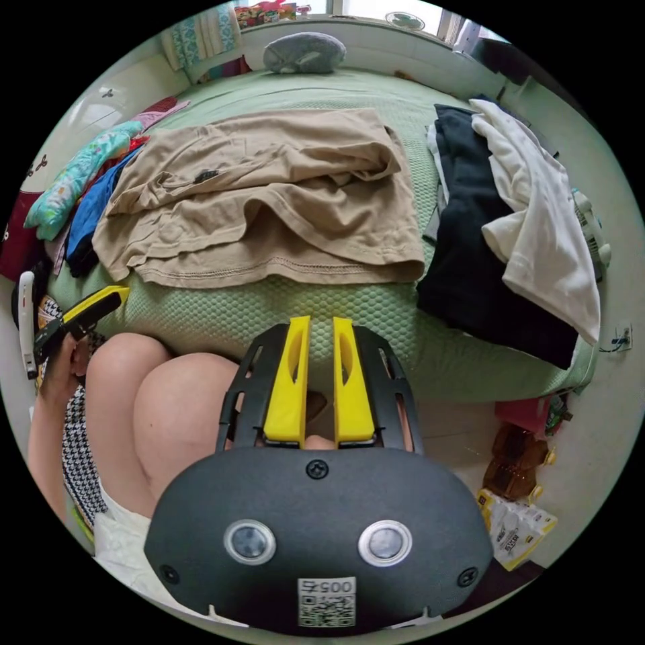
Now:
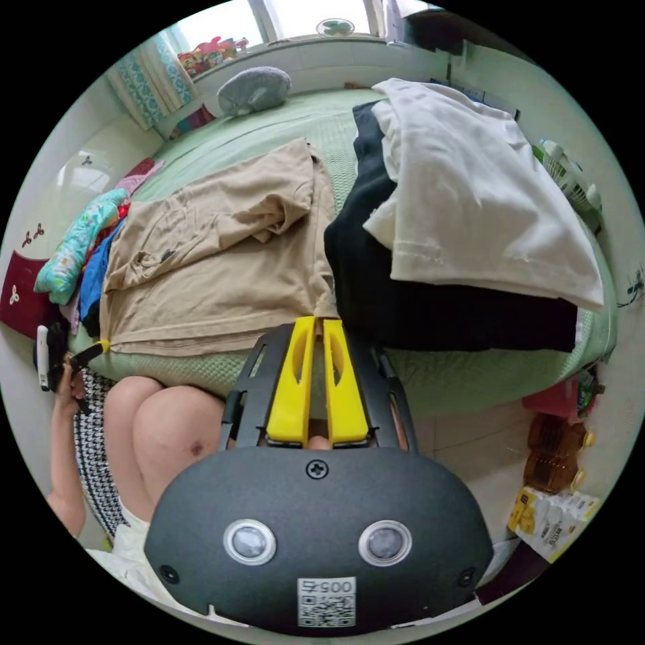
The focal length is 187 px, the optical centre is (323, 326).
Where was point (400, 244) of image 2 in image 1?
[520, 257]
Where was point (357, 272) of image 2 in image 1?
[469, 260]
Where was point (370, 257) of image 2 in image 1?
[482, 252]
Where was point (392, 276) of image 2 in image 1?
[505, 277]
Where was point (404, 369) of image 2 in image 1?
[459, 352]
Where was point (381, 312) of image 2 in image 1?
[480, 300]
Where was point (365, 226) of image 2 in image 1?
[488, 226]
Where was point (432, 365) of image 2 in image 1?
[477, 354]
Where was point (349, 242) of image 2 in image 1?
[468, 233]
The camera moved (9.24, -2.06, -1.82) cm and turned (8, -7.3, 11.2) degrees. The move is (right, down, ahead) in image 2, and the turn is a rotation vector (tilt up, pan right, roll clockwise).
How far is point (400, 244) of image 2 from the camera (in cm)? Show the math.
Same point in image 1: (520, 257)
Lens distortion: too large to triangulate
Estimated depth ~ 8.8 cm
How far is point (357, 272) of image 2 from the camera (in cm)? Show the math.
Same point in image 1: (469, 260)
Lens distortion: too large to triangulate
Estimated depth ~ 12.4 cm
